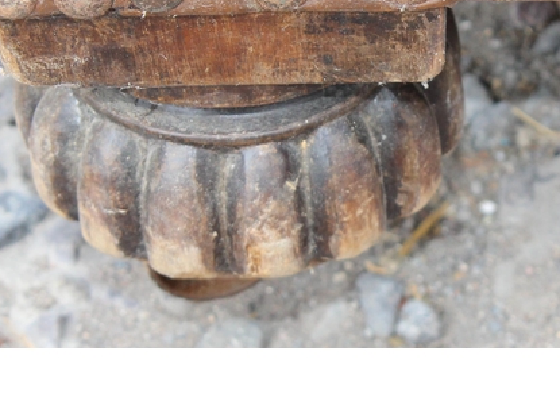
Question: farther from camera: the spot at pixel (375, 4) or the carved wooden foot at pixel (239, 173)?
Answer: The carved wooden foot at pixel (239, 173) is the more distant one.

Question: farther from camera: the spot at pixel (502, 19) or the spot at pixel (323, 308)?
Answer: The spot at pixel (502, 19) is the more distant one.

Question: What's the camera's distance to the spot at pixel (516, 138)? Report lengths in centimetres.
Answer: Somewhere near 40.2 centimeters.

